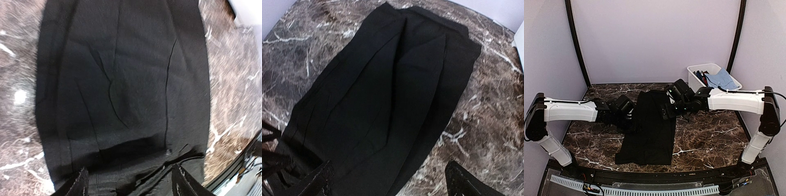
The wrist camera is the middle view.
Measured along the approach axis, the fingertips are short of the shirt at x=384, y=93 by 6.2 inches.
